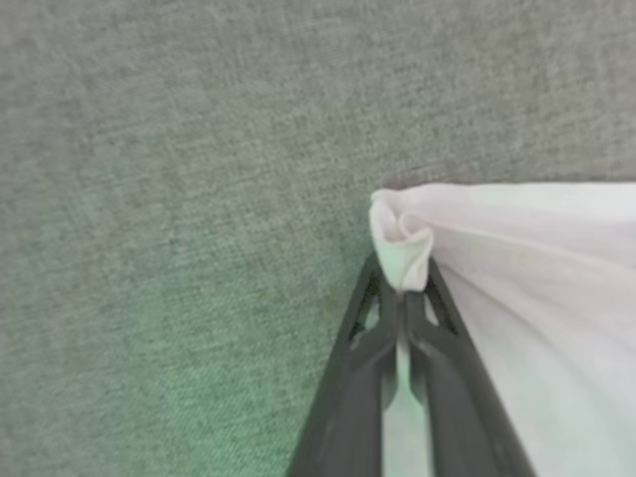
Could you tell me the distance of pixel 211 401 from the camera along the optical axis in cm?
11.1

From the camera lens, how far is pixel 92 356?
115 mm

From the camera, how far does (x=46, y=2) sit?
3.86 inches

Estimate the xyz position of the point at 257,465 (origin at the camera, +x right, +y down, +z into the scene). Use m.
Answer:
(-0.013, 0.049, 0.112)

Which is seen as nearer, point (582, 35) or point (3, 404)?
point (582, 35)

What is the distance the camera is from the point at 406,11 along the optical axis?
8.5 cm

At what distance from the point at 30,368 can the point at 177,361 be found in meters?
0.04

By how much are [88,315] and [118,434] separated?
2.9 centimetres

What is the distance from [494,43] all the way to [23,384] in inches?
4.99

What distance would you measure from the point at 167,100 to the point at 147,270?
1.38 inches

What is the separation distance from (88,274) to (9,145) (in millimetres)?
31

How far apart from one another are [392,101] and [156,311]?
0.07 meters

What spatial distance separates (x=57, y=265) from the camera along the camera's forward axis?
11.1 cm

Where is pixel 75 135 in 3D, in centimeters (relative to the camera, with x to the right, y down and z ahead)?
(-4.8, -2.1, 10.3)

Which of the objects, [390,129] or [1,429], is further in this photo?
[1,429]

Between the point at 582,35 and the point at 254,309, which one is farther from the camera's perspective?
the point at 254,309

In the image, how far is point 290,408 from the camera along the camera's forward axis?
0.349 ft

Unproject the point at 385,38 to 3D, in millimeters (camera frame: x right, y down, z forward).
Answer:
(13, -39, 88)

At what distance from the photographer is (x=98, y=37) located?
97 mm

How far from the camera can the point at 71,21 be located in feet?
0.32

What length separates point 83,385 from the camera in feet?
0.39
